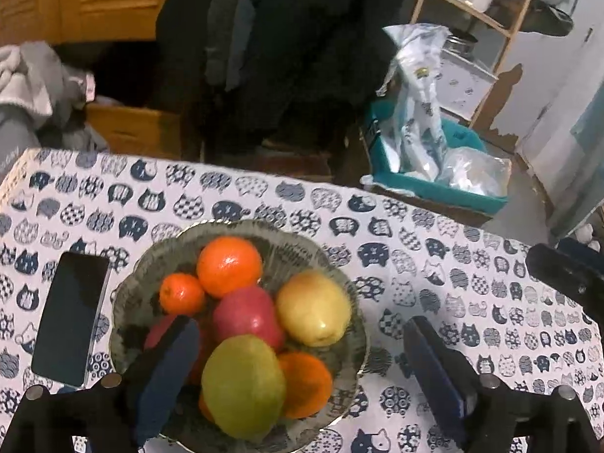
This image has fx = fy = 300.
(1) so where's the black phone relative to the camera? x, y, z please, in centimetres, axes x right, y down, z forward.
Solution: (-25.2, 9.0, 25.4)
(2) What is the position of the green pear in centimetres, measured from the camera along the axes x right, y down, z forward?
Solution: (-3.7, 10.2, 18.5)
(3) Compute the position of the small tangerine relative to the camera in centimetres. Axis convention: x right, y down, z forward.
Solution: (-11.5, 5.5, 27.6)
